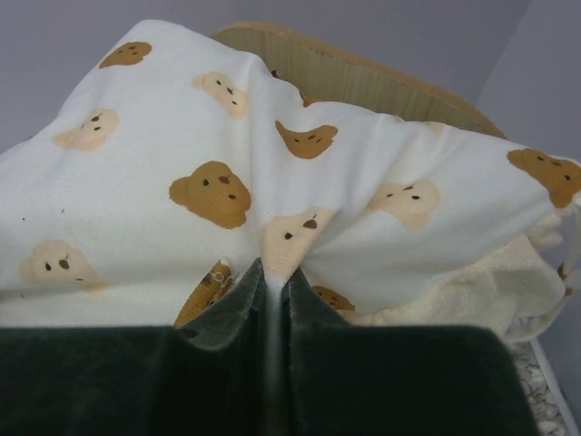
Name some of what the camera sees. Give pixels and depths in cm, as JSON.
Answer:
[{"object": "rounded wooden end board", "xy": [363, 77], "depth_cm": 28.5}, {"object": "cushion", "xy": [290, 241], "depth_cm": 13.1}]

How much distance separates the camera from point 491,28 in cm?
44.6

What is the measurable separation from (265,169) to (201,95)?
61mm

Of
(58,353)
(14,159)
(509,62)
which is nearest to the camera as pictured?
(58,353)

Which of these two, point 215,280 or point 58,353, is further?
point 215,280

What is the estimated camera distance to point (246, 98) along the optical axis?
181 mm

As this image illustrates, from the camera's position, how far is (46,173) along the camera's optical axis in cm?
16.3

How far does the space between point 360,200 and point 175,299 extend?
90mm

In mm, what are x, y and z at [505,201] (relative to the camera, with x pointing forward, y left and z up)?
(145, -87, 8)

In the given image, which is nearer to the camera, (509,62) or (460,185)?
(460,185)

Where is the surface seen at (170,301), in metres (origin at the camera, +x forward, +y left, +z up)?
(0.154, 0.053, -0.035)

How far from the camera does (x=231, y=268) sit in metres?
0.15

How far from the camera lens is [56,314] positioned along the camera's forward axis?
16.4 cm

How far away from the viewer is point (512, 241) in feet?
0.49

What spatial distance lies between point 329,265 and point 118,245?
0.299 feet

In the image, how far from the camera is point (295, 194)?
0.481ft

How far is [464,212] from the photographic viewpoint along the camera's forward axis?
14.2 centimetres
